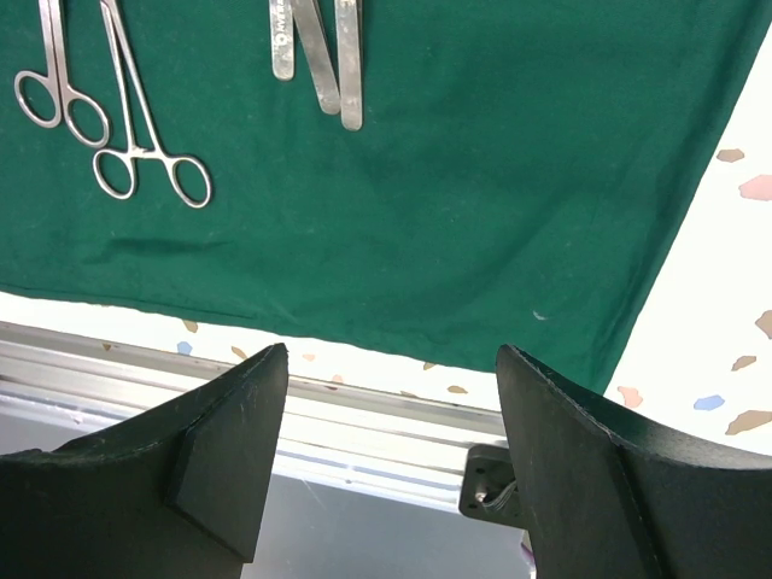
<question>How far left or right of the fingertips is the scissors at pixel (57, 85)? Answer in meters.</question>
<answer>0.172 meters left</answer>
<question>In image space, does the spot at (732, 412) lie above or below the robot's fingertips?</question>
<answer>Below</answer>
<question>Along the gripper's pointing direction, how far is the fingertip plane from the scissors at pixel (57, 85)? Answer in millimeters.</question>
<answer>Around 155 millimeters</answer>
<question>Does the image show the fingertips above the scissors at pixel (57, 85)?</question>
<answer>No</answer>
